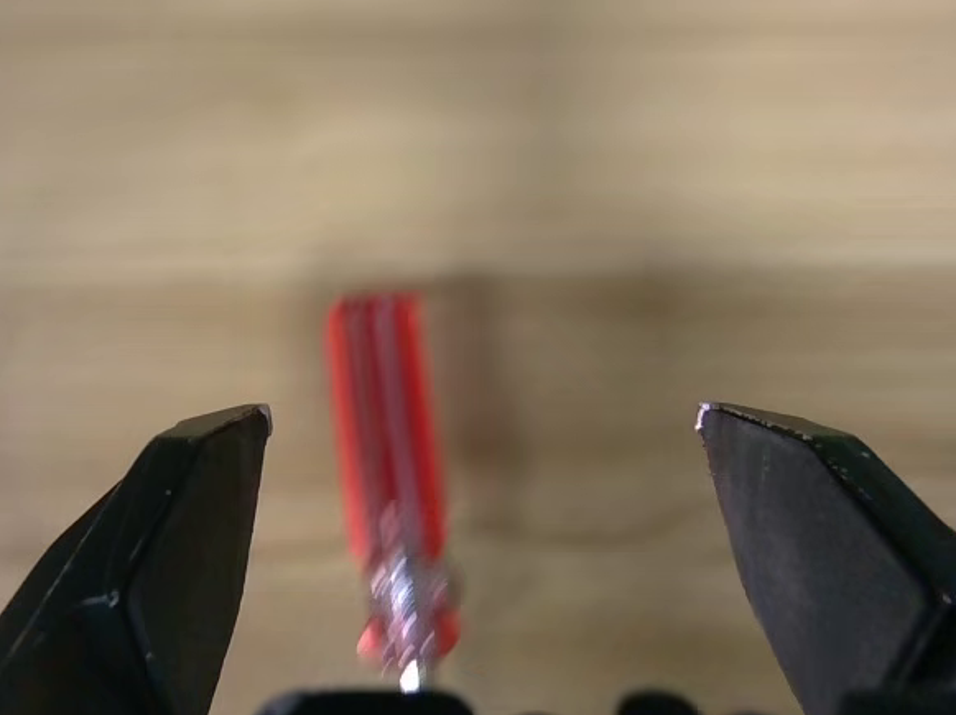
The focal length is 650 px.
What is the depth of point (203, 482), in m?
0.08
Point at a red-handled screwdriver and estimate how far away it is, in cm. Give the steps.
Pixel: (389, 449)
Opposite edges: (345, 497), (441, 487)
Size in pixels = sqrt((441 - 345)^2 + (497 - 487)^2) = 97 px
Real size ≈ 2.2 cm
Depth = focal length * real size / size in pixels = 650 * 2.2 / 97 = 14.7 cm
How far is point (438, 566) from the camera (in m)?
0.14
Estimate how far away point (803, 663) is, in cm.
7.6
